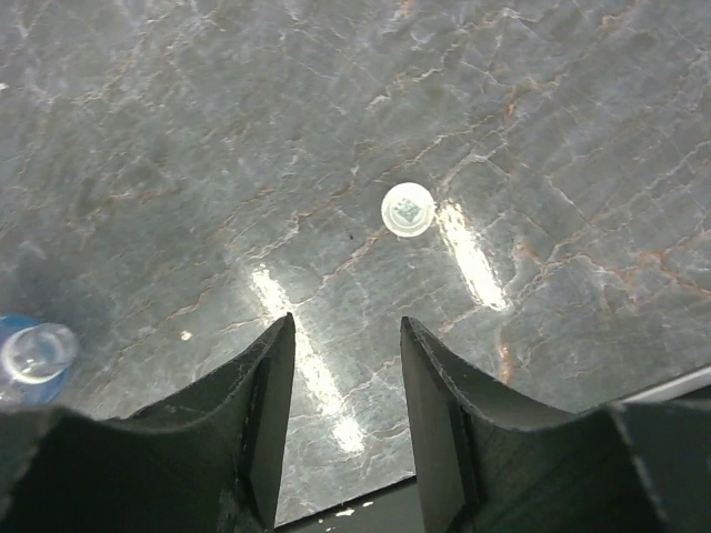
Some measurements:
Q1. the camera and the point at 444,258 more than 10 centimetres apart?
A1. yes

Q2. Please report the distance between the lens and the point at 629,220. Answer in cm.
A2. ~24.9 centimetres

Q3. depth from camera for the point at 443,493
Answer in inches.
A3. ~3.2 inches

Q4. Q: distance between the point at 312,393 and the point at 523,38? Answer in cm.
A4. ~25.0 centimetres

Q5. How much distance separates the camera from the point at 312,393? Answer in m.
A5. ~0.287 metres

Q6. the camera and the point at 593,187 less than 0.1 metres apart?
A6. no

